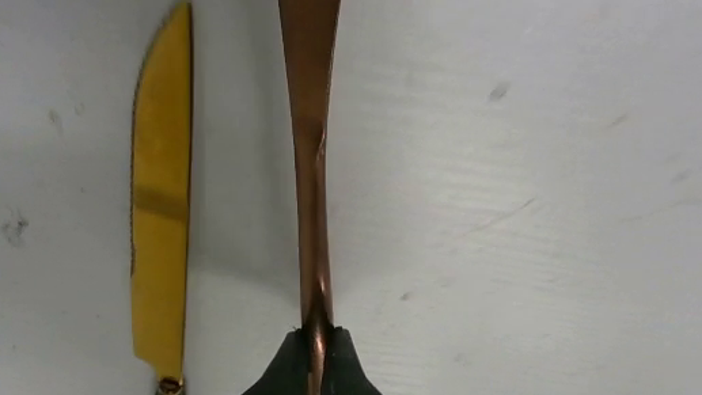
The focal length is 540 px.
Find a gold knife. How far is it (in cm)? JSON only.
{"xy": [162, 109], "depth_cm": 12.4}
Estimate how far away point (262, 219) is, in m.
0.145
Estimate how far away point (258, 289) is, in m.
0.158
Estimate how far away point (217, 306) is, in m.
0.161
